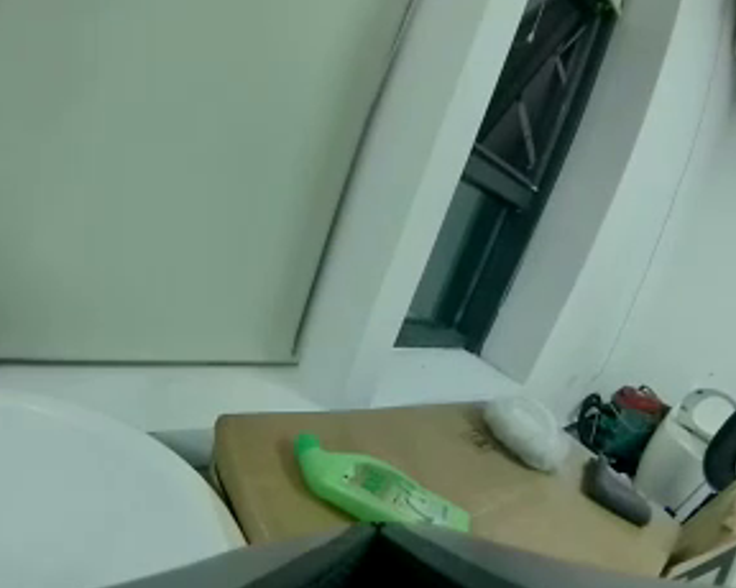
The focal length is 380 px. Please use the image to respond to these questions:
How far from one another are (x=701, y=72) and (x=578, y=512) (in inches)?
78.90

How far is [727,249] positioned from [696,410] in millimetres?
1093

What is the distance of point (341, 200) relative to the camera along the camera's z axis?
0.834 metres

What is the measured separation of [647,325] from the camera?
7.179ft

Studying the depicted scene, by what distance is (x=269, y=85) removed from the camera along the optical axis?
66.1 centimetres

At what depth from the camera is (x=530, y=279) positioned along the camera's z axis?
1412 mm

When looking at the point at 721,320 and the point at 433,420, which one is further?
the point at 721,320

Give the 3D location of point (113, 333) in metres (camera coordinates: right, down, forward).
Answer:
(-0.491, 0.066, 0.671)

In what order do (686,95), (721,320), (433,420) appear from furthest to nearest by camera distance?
(721,320), (686,95), (433,420)

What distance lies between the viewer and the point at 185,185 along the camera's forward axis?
651 millimetres

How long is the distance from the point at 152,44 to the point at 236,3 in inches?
6.09

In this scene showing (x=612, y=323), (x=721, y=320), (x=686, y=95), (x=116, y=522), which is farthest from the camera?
(x=721, y=320)

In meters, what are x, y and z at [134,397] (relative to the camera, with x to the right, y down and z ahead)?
(-0.435, 0.182, 0.639)

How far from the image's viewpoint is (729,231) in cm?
191.2

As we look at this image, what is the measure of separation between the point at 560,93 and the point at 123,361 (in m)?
1.635

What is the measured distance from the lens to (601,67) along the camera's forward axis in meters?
1.232

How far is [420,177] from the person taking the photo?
68.7 cm

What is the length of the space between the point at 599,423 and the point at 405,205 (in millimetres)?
2123

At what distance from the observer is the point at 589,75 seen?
1256 mm

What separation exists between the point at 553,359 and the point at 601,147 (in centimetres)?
84.3

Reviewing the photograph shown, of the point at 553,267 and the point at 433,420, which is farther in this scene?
the point at 553,267

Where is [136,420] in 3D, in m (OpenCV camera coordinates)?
(-0.402, 0.209, 0.589)

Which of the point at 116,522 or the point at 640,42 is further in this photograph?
the point at 640,42
